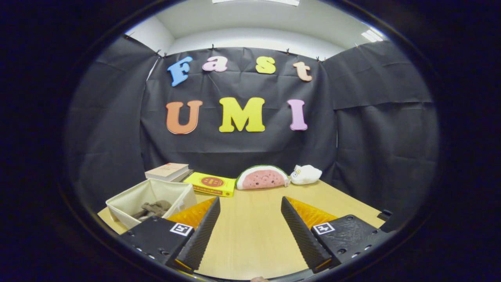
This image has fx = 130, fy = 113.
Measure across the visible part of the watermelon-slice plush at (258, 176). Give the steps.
True span ≈ 27.7 cm
Edge pixels: (237, 178), (287, 175)
Span in pixels = √((287 - 237)² + (178 - 175)²) = 50 px
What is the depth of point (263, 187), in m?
0.66
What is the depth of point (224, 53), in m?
0.97
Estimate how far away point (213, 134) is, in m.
0.96
